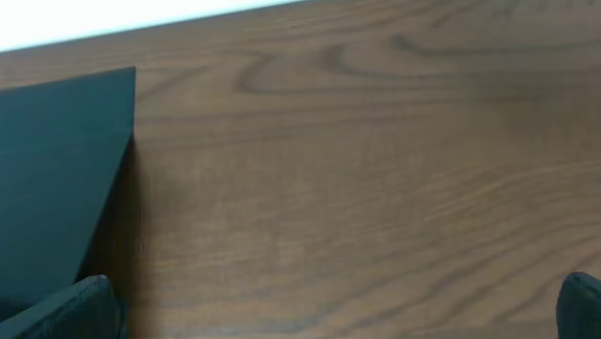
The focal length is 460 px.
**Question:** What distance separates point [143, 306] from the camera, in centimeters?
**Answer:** around 42 cm

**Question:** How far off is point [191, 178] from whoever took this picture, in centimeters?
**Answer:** around 45 cm

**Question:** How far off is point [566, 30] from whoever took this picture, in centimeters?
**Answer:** around 43 cm

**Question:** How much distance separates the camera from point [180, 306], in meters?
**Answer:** around 0.41 m

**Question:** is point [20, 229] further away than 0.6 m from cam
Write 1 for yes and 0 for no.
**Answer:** 0

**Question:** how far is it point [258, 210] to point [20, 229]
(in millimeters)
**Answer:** around 203 mm

